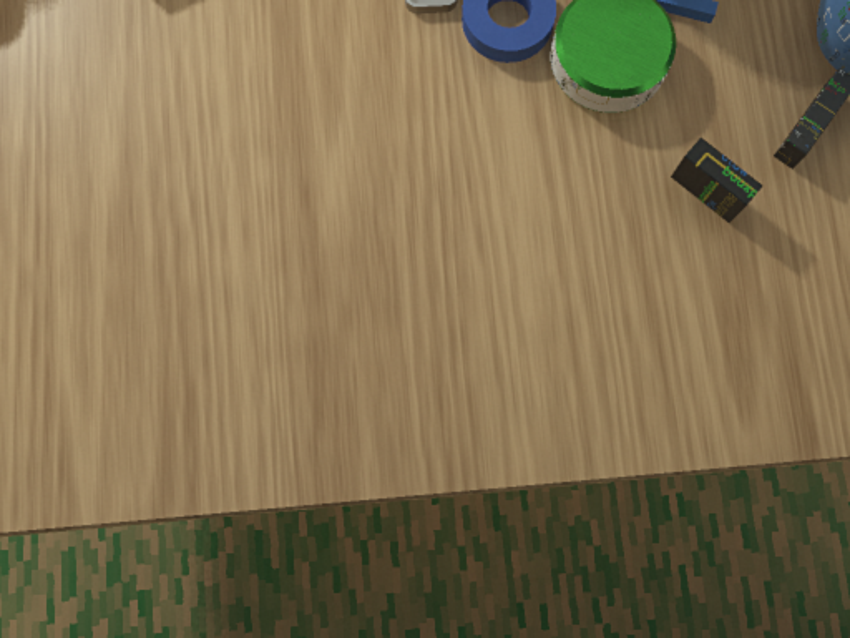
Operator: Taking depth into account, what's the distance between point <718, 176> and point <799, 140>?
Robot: Roughly 7 cm
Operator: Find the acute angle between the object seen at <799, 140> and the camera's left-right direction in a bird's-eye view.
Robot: Roughly 53°
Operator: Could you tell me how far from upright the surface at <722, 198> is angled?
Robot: Roughly 1°
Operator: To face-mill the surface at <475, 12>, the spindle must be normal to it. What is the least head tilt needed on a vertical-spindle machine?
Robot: Roughly 0°
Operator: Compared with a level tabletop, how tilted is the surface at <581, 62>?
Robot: Roughly 1°
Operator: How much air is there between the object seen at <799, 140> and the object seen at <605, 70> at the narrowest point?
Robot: Roughly 9 cm
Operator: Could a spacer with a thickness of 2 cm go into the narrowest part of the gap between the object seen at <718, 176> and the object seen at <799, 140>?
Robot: Yes
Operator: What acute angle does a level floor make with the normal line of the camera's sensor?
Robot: Roughly 78°
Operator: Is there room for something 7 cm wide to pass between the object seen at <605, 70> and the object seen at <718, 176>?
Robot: No
